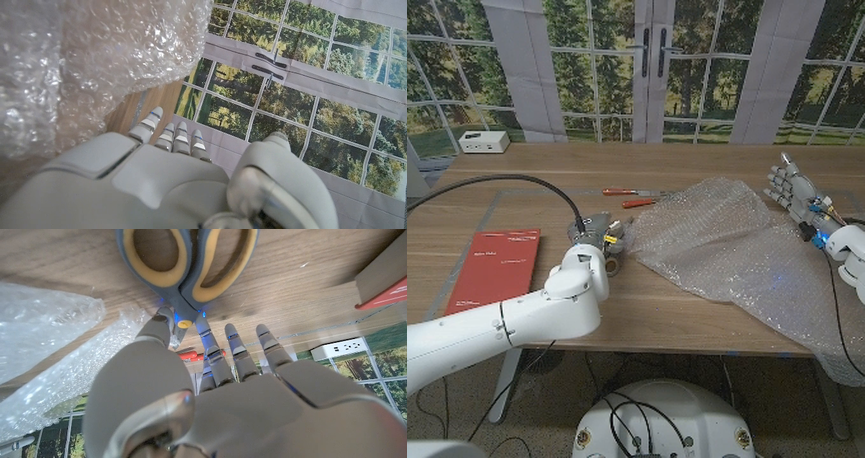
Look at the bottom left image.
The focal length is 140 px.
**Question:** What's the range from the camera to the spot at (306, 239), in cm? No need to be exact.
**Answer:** The camera is 11 centimetres from the spot at (306, 239).

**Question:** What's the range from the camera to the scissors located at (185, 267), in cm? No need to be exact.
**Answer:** The camera is 10 centimetres from the scissors located at (185, 267).

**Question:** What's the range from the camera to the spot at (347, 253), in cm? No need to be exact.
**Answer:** The camera is 13 centimetres from the spot at (347, 253).

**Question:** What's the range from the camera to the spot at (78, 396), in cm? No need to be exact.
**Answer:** The camera is 32 centimetres from the spot at (78, 396).

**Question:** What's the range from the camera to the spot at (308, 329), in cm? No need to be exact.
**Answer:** The camera is 32 centimetres from the spot at (308, 329).

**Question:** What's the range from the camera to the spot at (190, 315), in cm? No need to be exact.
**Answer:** The camera is 15 centimetres from the spot at (190, 315).

